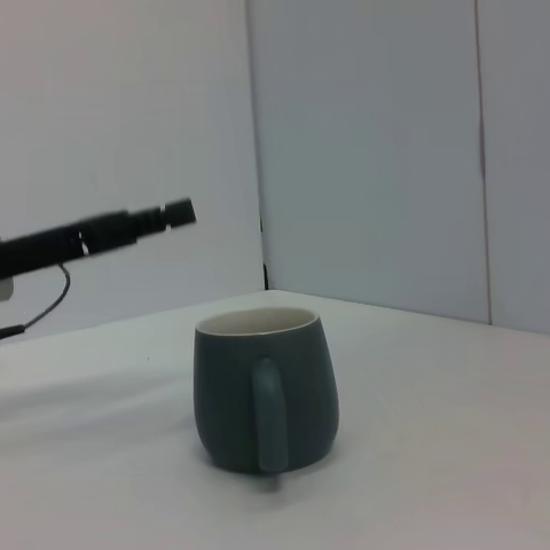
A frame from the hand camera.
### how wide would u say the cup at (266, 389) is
0.093 m

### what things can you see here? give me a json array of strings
["mug", "black rod-shaped device", "black cable", "tabletop", "wall panels"]

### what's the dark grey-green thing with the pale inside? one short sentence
it's a mug with its handle facing the camera.

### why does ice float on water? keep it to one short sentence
ice floats because it's less dense than liquid water.

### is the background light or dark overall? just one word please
light

